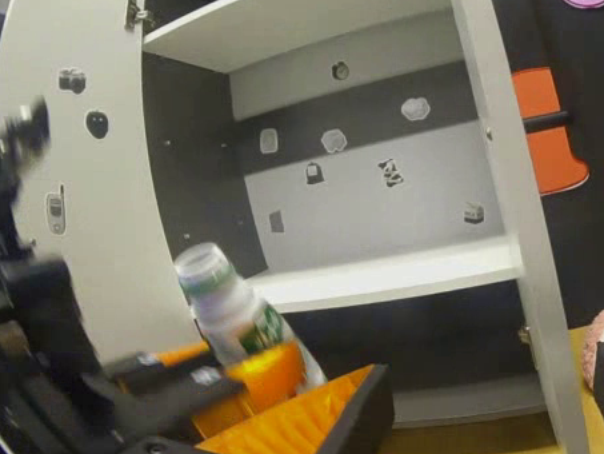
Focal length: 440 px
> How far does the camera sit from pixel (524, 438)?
56.6 centimetres
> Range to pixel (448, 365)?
72.0 centimetres
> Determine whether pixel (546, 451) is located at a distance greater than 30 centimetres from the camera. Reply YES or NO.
YES
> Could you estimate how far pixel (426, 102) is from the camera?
75.3 centimetres
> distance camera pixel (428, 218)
79.4 centimetres
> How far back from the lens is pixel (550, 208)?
82.2 centimetres
